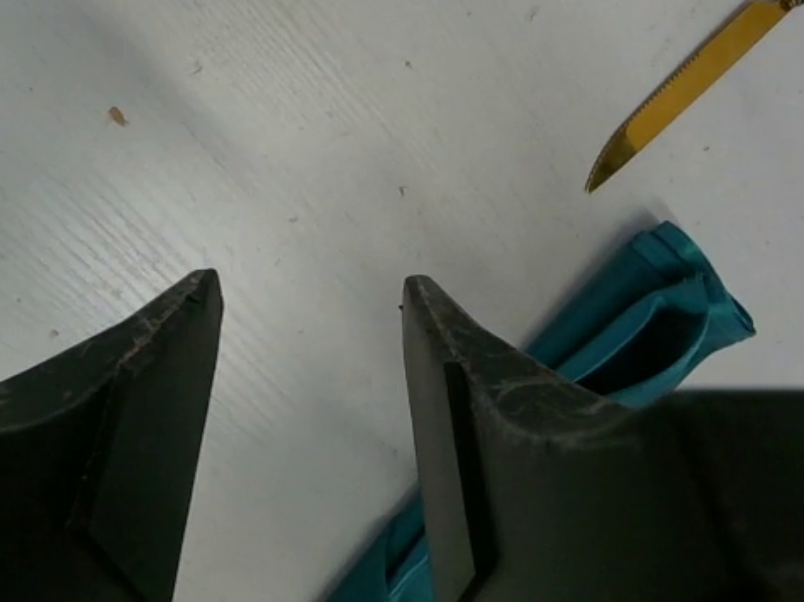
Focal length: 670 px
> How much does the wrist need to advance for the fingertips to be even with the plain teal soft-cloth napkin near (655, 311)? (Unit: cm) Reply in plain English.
Measured along the approach axis, the fingertips are short of the plain teal soft-cloth napkin near (655, 311) by 6.3 centimetres.
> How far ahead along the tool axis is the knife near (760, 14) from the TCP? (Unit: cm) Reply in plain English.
Along where the gripper points, the separation between its tips and the knife near (760, 14) is 15.9 centimetres.
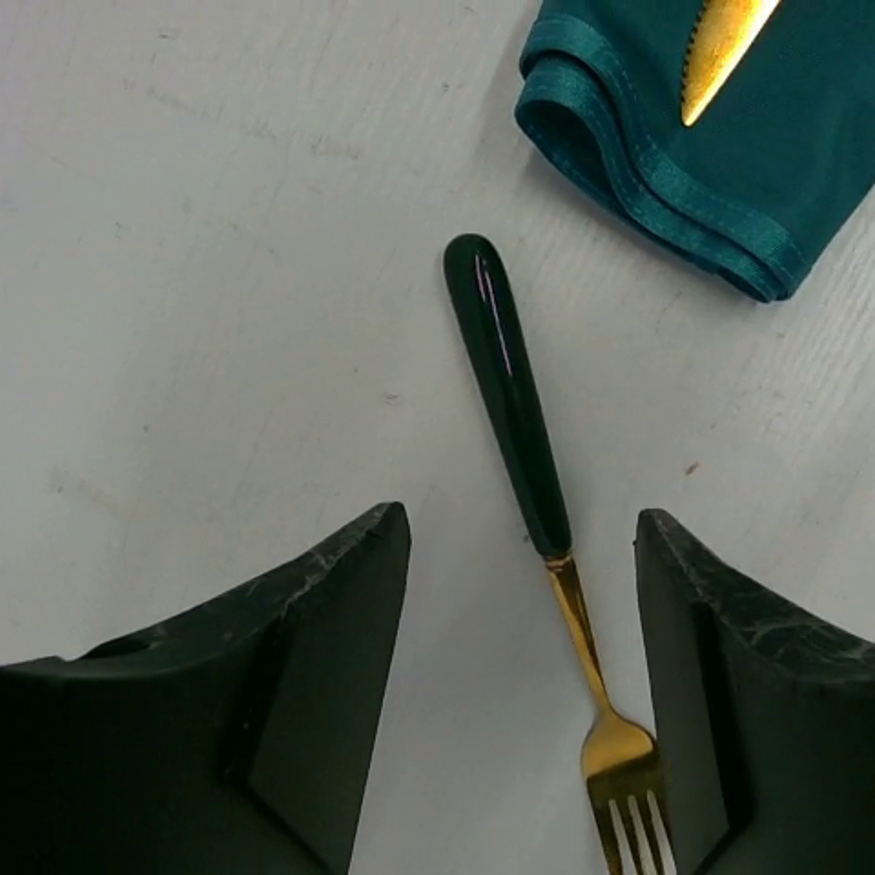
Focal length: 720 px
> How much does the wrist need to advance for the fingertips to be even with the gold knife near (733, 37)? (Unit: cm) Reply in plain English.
Measured along the approach axis, the fingertips are short of the gold knife near (733, 37) by 9.5 centimetres.
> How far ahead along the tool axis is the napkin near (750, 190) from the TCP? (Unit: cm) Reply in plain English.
Along where the gripper points, the separation between its tips and the napkin near (750, 190) is 6.5 centimetres.
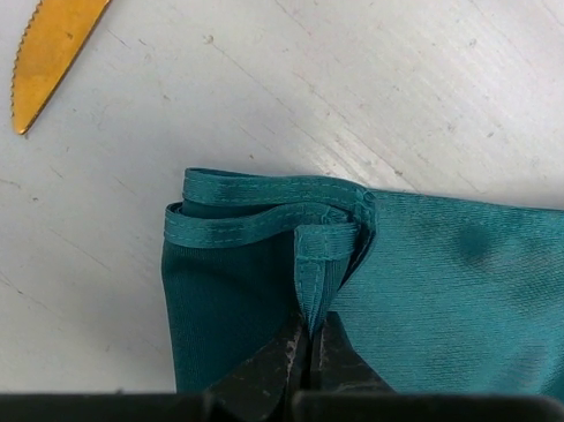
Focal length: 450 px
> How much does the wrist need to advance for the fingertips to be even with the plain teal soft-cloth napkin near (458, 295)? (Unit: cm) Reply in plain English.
Measured along the approach axis, the fingertips are short of the plain teal soft-cloth napkin near (458, 295) by 1.5 centimetres.
